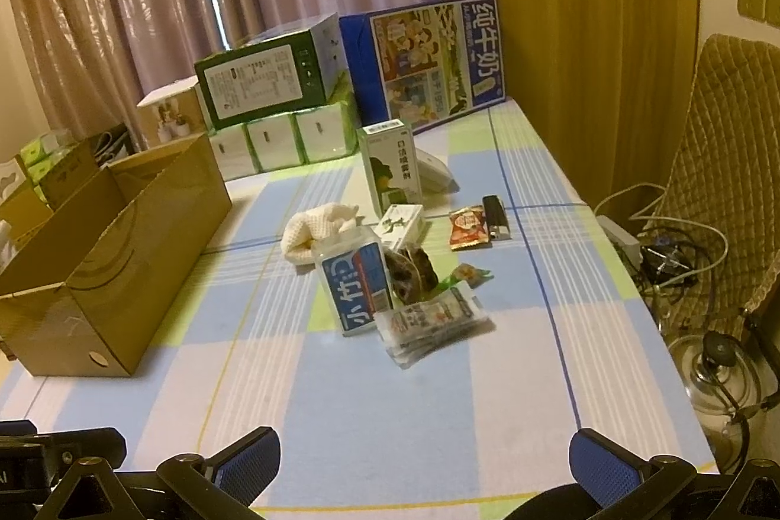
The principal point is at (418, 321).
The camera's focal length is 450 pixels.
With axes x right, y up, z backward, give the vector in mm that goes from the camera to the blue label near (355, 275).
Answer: (-56, 42, -361)
